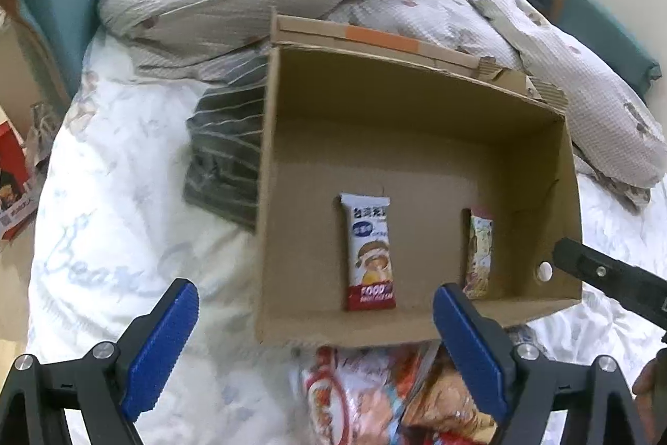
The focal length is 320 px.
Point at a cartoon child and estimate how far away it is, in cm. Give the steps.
Position in the image: (374, 254)
Endpoints: (371, 241), (375, 283)
Span in pixels = sqrt((375 - 371)^2 + (283 - 241)^2) = 42 px
Physical span ≈ 3.6 cm
Depth = focal length * physical span / span in pixels = 320 * 3.6 / 42 = 27.4 cm
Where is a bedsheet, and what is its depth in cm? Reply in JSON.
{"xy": [118, 231], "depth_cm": 26.4}
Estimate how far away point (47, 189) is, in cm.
28.2
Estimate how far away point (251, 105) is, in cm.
28.7
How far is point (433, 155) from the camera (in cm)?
31.0
